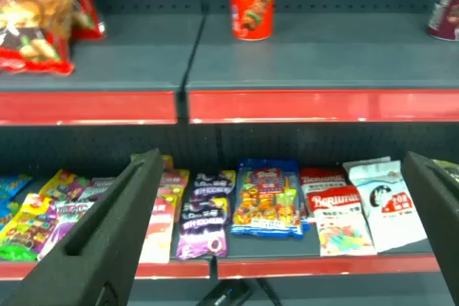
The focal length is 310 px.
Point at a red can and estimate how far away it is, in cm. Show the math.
Location: (245, 19)
Opposite edges: (232, 19), (272, 19)
Apparent size = 272 − 232 = 40 px
Actual size ≈ 6.3 cm
Depth = focal length × actual size / apparent size = 310 × 6.3 / 40 = 48.8 cm
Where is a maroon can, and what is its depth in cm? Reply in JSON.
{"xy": [444, 28], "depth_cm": 49.3}
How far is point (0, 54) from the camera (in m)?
0.405
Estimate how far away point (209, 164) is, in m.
0.873
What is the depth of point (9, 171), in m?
0.876
